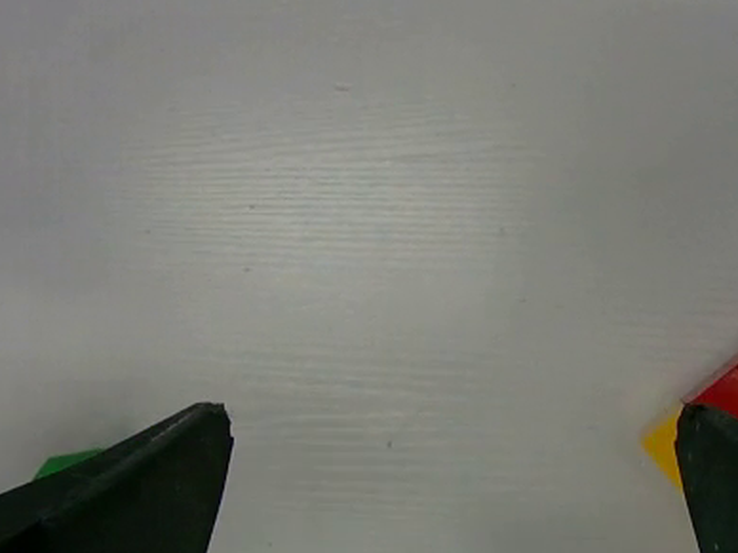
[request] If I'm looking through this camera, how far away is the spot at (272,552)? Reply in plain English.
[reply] The spot at (272,552) sits about 0.290 m away.
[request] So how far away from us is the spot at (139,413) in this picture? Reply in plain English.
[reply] Roughly 0.316 m from the viewpoint.
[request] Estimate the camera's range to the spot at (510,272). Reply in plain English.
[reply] Roughly 0.272 m from the viewpoint.
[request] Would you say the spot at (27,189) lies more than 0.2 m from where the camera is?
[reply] yes
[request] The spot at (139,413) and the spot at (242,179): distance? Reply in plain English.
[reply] 0.105 m
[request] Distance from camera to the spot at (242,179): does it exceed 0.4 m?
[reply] no
